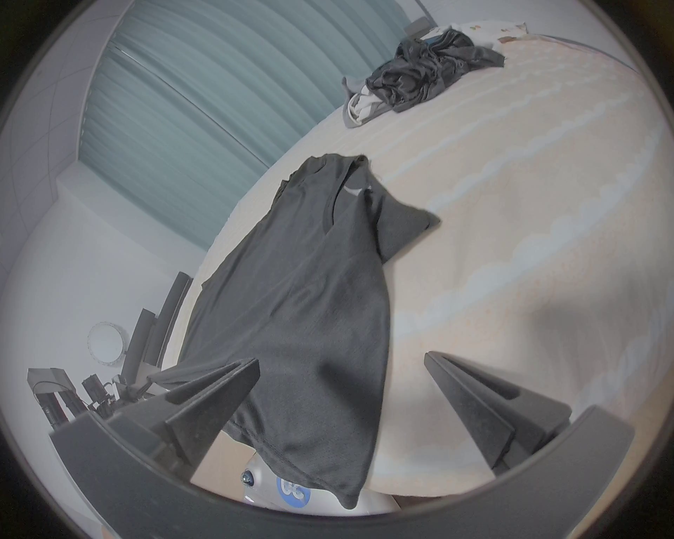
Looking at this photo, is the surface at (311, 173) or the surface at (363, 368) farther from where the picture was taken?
surface at (311, 173)
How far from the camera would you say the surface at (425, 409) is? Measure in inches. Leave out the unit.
2.7
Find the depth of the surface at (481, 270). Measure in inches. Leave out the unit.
3.3
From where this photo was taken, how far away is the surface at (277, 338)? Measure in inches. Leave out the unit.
6.1
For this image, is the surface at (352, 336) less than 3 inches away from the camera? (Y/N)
N
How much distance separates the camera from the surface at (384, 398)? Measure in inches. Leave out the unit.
3.3
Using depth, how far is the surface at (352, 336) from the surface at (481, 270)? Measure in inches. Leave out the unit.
3.4
